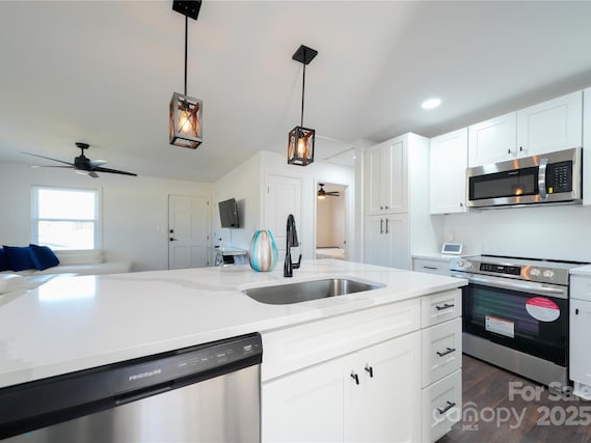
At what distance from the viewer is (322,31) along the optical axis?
1699 millimetres

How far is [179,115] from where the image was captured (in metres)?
1.25

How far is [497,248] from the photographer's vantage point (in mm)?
2702

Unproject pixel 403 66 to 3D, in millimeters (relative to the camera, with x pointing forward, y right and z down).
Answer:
(2015, 857, -1242)

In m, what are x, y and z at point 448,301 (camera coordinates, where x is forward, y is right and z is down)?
(1.37, 0.82, 0.43)

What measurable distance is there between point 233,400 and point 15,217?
6221mm

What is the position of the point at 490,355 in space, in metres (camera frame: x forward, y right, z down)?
(2.20, 1.67, 1.15)

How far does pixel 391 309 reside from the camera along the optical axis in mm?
1132

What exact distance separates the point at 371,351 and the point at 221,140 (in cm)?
313

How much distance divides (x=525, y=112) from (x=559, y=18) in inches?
33.8

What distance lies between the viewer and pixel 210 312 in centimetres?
84

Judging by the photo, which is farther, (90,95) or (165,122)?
(165,122)

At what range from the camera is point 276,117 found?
280 cm

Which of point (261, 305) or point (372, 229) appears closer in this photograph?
point (261, 305)

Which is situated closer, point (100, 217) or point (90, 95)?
point (90, 95)

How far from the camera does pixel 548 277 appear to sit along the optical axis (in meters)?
1.92

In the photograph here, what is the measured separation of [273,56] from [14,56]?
6.34ft

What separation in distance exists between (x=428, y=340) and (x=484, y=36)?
1978 millimetres

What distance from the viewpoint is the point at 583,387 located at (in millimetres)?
1829

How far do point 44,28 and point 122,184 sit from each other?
437 centimetres

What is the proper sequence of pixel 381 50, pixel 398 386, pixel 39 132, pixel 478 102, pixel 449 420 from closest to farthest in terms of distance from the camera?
1. pixel 398 386
2. pixel 449 420
3. pixel 381 50
4. pixel 478 102
5. pixel 39 132

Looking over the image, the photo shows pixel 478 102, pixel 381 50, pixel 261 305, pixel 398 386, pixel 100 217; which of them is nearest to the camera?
pixel 261 305

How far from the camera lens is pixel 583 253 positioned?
222 cm
